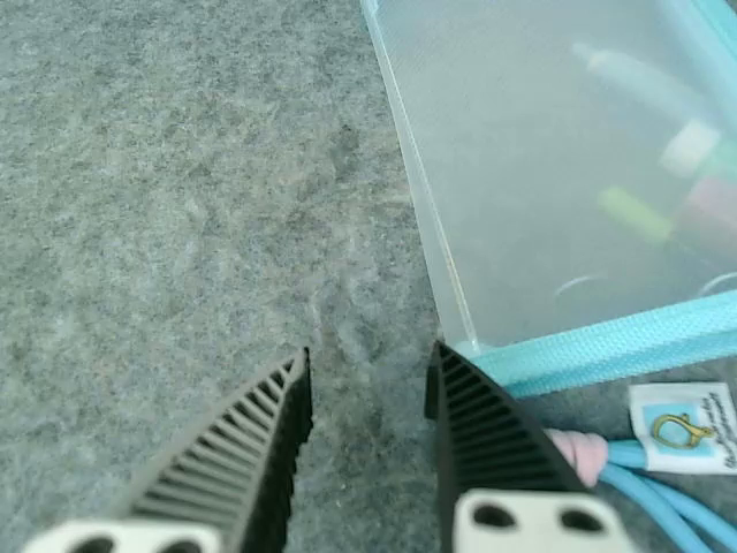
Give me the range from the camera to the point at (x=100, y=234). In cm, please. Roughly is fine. Estimated at 19 cm.
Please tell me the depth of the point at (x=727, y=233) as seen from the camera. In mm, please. 159 mm, roughly.
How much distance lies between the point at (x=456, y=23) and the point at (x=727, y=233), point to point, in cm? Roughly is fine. Around 13 cm, point to point.
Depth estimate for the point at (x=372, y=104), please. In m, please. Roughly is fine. Somewhere near 0.20 m.
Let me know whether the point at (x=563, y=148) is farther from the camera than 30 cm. No
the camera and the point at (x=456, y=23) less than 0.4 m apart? Yes
